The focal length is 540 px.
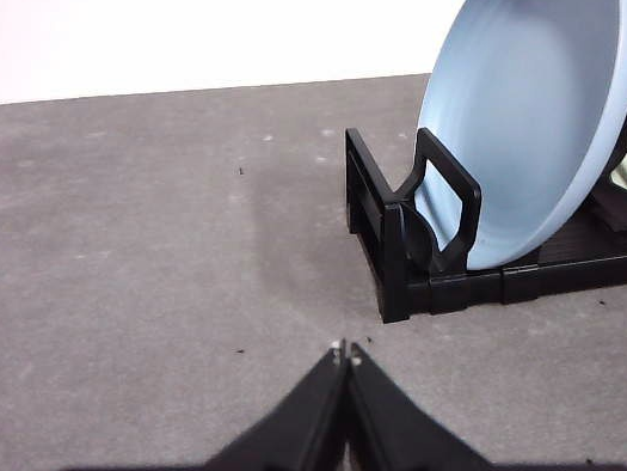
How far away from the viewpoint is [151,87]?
2.387 ft

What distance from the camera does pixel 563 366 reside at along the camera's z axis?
277 mm

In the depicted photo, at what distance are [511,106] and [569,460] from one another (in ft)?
0.700

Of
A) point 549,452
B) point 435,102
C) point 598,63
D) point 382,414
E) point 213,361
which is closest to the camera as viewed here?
point 382,414

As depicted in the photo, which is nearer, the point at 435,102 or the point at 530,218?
the point at 530,218

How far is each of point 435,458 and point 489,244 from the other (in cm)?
25.4

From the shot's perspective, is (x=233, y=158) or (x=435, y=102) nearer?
(x=435, y=102)

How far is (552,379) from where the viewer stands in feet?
0.885

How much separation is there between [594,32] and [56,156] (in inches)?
19.00

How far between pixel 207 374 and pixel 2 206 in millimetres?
283

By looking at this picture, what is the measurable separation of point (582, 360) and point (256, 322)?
0.182 m

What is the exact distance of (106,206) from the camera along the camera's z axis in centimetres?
45.5

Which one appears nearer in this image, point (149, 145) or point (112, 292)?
point (112, 292)

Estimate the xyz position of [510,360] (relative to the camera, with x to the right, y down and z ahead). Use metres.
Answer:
(0.105, 0.067, 0.284)

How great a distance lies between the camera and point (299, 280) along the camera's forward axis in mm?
355

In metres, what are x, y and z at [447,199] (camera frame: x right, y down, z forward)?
(0.095, -0.026, 0.382)

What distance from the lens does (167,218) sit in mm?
434

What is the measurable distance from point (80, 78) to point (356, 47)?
1.162 ft

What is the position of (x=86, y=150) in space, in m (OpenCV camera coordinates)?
(-0.225, -0.085, 0.561)

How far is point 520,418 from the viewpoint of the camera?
0.251m

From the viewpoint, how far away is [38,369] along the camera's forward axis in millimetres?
298

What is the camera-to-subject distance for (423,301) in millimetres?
318

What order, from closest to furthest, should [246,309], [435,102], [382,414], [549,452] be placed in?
1. [382,414]
2. [549,452]
3. [246,309]
4. [435,102]
